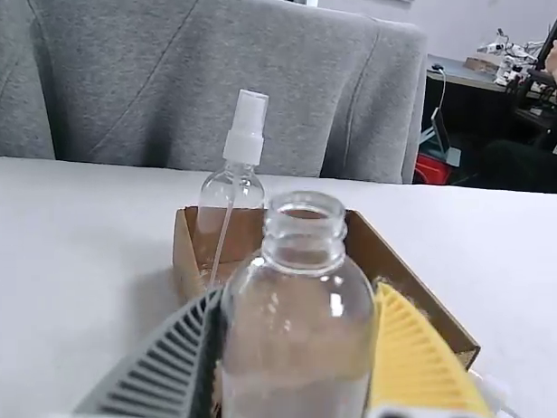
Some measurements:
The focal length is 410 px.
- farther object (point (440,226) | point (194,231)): point (440,226)
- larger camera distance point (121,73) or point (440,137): point (440,137)
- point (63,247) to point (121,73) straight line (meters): 0.213
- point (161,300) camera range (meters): 0.297
